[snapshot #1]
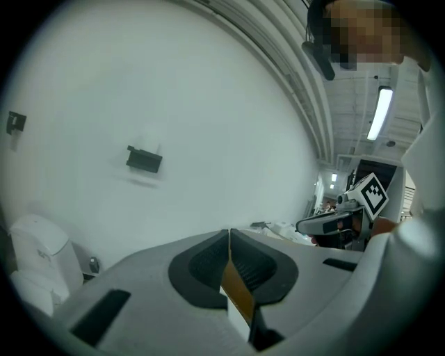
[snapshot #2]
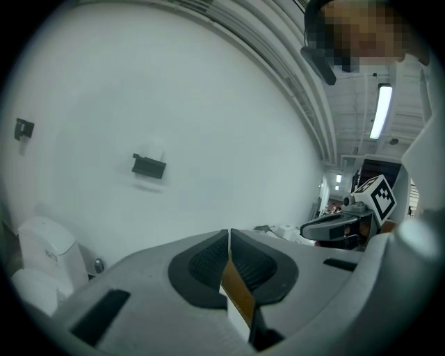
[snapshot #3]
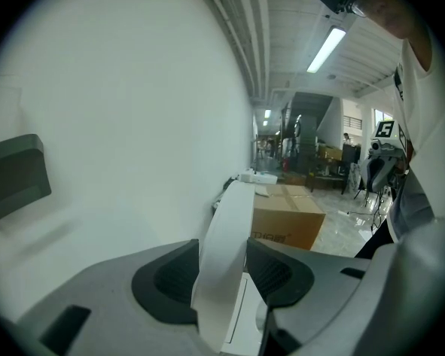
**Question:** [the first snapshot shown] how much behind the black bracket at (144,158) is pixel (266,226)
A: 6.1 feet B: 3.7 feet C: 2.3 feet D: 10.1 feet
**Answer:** C

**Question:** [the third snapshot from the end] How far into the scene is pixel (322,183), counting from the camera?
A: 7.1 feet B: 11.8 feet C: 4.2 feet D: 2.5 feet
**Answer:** B

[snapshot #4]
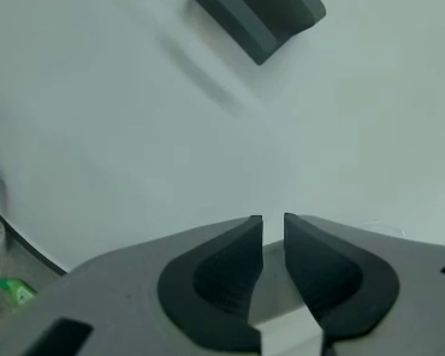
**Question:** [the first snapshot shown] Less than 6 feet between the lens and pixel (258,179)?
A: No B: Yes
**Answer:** B

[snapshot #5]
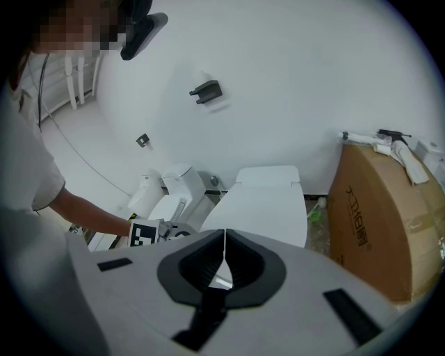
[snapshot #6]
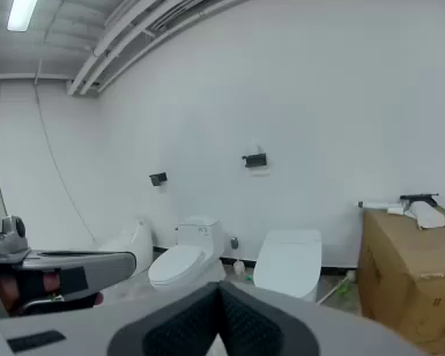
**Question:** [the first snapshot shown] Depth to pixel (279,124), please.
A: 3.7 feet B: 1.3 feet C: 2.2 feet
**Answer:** A

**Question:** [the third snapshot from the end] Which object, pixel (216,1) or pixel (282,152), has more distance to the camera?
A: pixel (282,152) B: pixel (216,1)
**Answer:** A

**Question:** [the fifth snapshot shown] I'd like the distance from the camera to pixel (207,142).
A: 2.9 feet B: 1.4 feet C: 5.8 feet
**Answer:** A

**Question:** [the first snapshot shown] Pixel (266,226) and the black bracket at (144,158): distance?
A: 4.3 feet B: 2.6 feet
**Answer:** A

